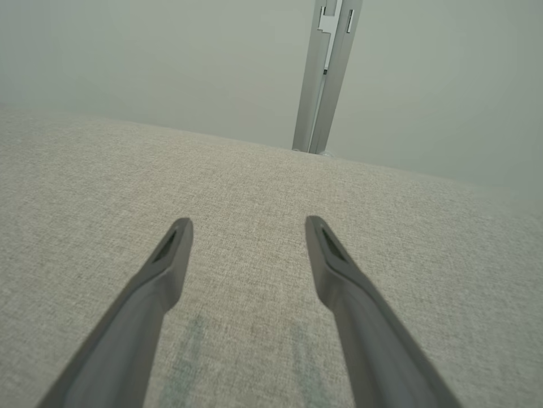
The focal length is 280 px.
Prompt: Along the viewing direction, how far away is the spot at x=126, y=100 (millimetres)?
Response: 648 mm

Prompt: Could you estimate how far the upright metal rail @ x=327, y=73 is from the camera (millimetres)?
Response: 544 mm

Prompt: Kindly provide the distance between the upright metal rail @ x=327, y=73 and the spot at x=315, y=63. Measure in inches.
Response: 1.2 in

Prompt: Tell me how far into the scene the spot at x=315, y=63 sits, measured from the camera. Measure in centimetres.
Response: 53.4 cm

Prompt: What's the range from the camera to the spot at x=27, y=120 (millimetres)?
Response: 312 mm

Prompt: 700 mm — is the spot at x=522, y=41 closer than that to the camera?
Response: yes

